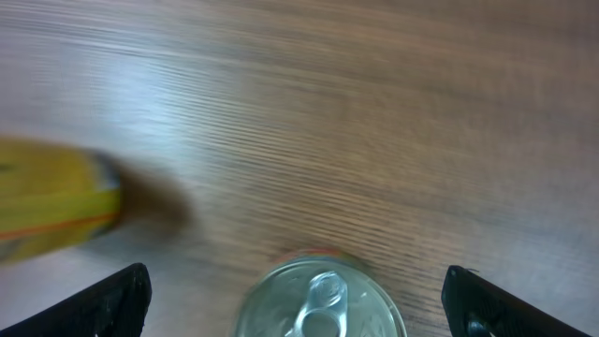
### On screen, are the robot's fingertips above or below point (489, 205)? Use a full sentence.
In the photo, the robot's fingertips are below point (489, 205).

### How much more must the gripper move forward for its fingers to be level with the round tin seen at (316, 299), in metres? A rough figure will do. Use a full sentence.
Projected onto the approach axis, the distance from the fingertips to the round tin seen at (316, 299) comes to 0.02 metres.

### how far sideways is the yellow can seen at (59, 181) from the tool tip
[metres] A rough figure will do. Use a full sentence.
To be in line with the yellow can seen at (59, 181), the fingertips should slide 0.11 metres to the left.

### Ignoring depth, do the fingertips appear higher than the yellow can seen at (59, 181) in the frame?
No.

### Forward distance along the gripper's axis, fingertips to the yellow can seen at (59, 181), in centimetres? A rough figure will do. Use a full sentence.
The forward distance from the fingertips along the gripper's pointing direction to the yellow can seen at (59, 181) is 5 centimetres.

